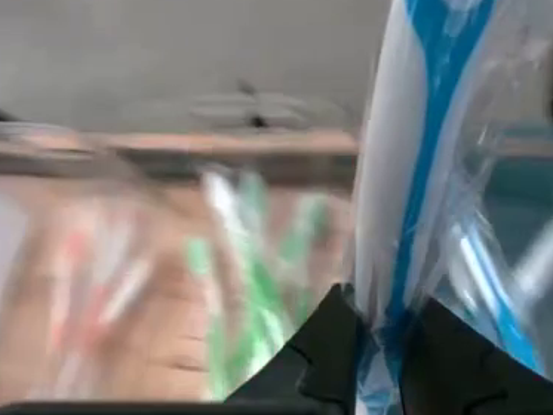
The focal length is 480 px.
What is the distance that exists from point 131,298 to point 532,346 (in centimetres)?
29.6

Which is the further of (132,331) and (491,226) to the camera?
(132,331)

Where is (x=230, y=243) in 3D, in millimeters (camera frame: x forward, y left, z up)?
(368, 34, -28)

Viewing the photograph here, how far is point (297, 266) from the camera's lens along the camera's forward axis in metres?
0.342

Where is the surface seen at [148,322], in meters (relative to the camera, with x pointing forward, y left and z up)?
(0.381, 0.097, -0.089)

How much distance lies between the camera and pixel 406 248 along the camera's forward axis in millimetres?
89

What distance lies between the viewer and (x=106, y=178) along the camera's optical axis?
1.490 feet

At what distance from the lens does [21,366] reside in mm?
421

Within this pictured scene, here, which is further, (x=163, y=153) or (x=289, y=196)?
(x=163, y=153)

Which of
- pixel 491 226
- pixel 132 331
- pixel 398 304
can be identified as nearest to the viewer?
pixel 398 304

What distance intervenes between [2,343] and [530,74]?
0.469 meters

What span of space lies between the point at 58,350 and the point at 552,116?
40.6 cm

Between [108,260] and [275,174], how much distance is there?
16.1 cm

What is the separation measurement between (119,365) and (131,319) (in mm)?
35

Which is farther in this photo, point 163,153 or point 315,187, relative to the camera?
point 163,153

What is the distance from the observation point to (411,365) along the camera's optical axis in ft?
0.263

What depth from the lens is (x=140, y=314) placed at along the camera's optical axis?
15.21 inches

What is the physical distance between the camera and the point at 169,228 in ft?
1.324

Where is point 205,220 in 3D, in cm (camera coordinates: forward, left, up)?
(39.2, 5.5, -1.0)

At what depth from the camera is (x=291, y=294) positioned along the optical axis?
336mm

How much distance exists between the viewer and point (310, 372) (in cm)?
6.5

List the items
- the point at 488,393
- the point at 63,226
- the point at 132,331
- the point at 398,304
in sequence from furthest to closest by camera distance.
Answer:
the point at 63,226 → the point at 132,331 → the point at 398,304 → the point at 488,393

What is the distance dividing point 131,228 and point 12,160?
151mm
